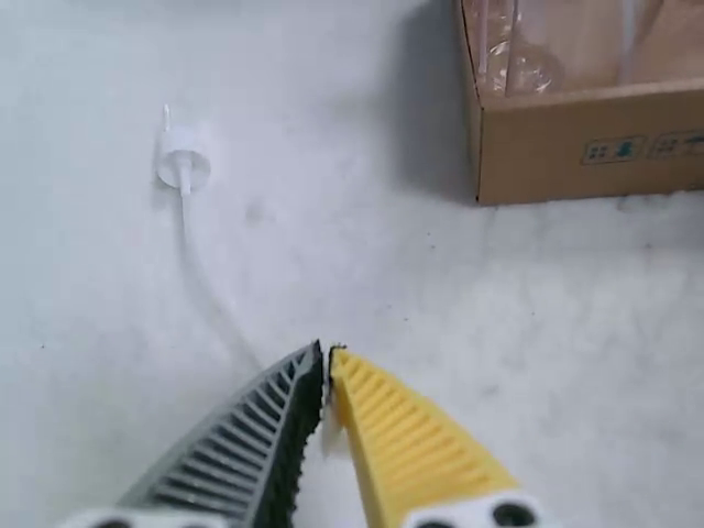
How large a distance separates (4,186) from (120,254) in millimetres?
93

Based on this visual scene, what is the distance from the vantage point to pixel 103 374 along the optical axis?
0.661ft

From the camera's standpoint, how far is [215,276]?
218 millimetres

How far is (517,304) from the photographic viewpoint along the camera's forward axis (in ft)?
0.628

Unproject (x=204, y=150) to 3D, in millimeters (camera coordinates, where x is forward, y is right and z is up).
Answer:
(255, -76, 59)

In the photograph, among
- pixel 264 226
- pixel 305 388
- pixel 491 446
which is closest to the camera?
pixel 305 388

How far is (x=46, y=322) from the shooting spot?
218mm

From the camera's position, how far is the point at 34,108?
11.70 inches

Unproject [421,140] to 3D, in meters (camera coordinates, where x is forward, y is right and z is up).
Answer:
(0.239, 0.033, 0.060)

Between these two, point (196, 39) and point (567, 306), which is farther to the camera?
point (196, 39)

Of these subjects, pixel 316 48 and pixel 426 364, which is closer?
pixel 426 364

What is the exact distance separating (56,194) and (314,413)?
0.209m

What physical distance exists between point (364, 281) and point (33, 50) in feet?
0.956

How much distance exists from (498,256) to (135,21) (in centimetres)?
28.3

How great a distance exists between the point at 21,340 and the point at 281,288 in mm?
115

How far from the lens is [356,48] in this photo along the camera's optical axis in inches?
10.99

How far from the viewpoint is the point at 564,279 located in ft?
0.636

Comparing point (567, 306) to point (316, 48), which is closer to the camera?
point (567, 306)

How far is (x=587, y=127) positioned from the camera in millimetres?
173

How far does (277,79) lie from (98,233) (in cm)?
12.5

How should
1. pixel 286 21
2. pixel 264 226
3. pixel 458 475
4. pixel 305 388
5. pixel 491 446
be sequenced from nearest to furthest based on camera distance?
pixel 458 475 < pixel 305 388 < pixel 491 446 < pixel 264 226 < pixel 286 21

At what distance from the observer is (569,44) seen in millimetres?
246

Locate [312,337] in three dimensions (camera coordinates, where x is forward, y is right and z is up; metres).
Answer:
(0.196, -0.016, -0.028)
